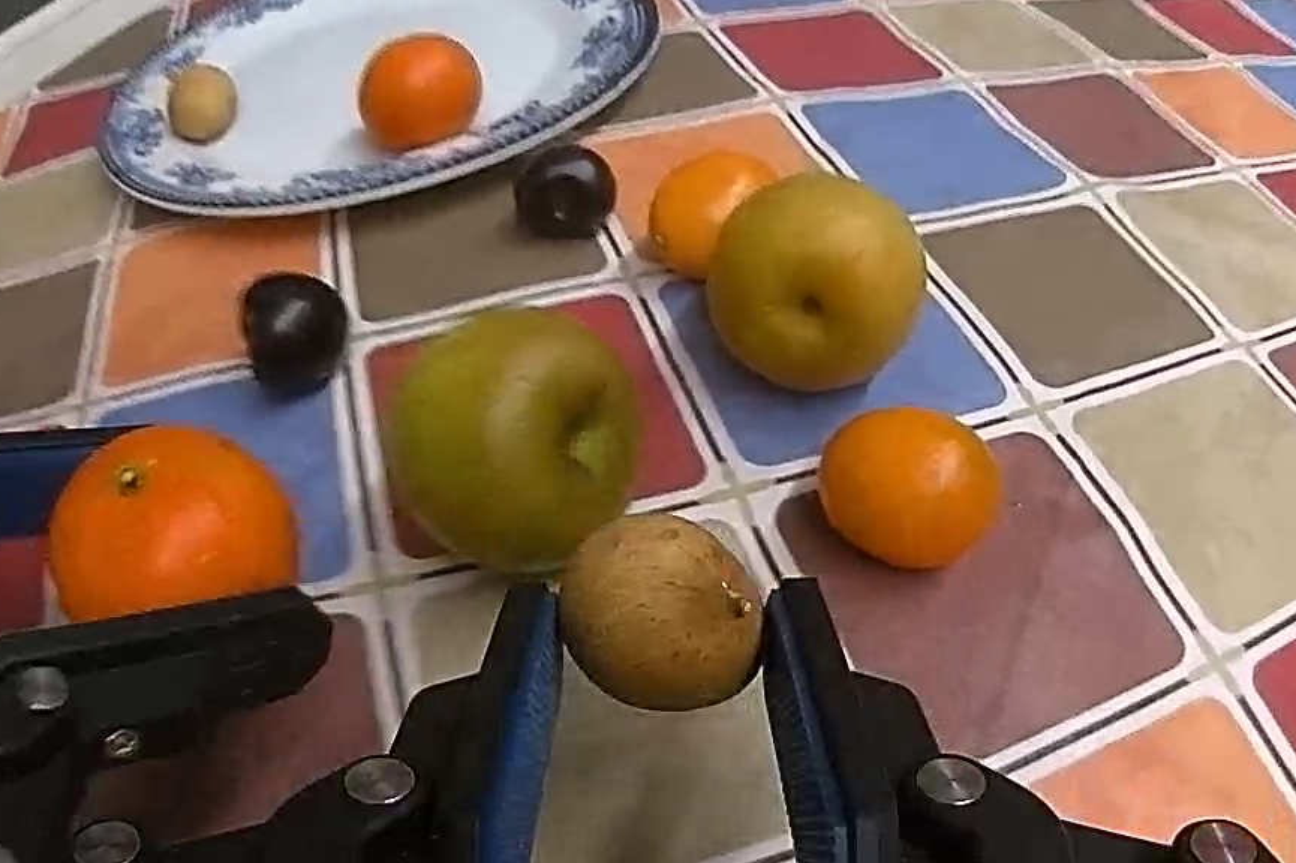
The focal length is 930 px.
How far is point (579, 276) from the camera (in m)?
0.243
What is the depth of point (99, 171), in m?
0.298
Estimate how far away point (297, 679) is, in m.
0.122
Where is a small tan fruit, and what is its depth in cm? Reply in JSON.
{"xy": [661, 624], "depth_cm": 10.8}
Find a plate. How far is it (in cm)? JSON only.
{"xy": [553, 29], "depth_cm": 34.4}
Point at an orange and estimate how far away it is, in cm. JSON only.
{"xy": [902, 481], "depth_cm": 16.5}
